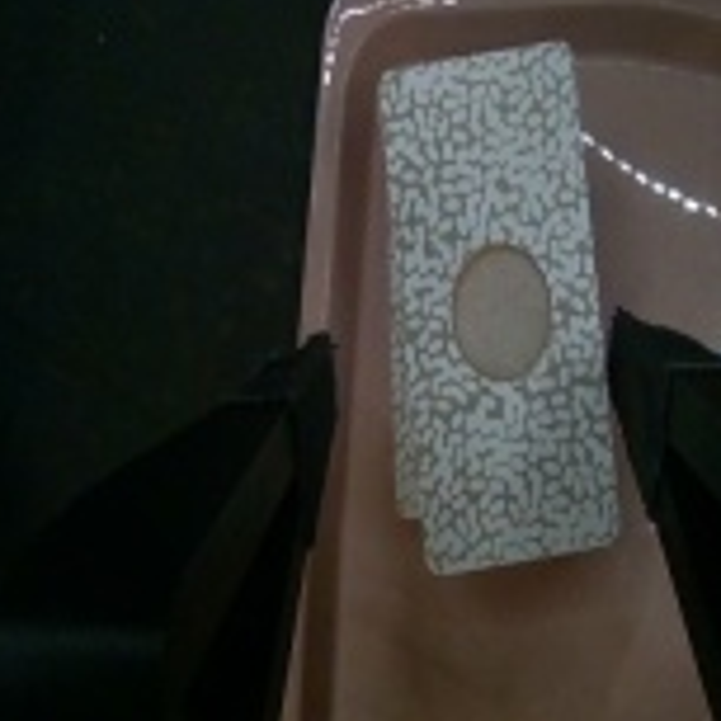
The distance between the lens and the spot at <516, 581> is 7 inches.
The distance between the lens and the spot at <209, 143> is 7 inches.
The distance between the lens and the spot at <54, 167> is 7 inches.
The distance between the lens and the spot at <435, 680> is 7 inches.
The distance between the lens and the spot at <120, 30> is 7 inches.
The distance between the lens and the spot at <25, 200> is 7 inches.
